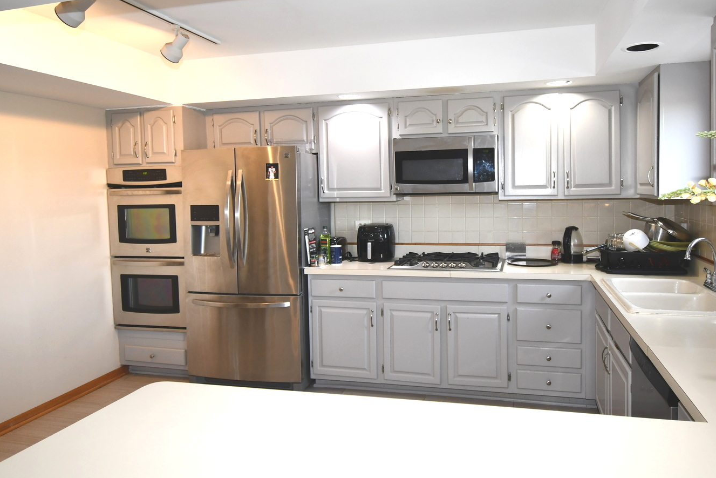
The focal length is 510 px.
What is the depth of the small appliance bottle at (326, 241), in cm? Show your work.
Endpoints: (327, 226), (326, 258)
Real span: about 24.3 cm
Span in pixels = sqrt((327 - 326)^2 + (258 - 226)^2) = 32 px
Depth = focal length * real span / span in pixels = 510 * 24.3 / 32 = 387.3 cm
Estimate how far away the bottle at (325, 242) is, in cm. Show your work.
Endpoints: (327, 227), (326, 261)
Real span: about 27.0 cm
Span in pixels = sqrt((327 - 326)^2 + (261 - 227)^2) = 34 px
Depth = focal length * real span / span in pixels = 510 * 27.0 / 34 = 405.0 cm
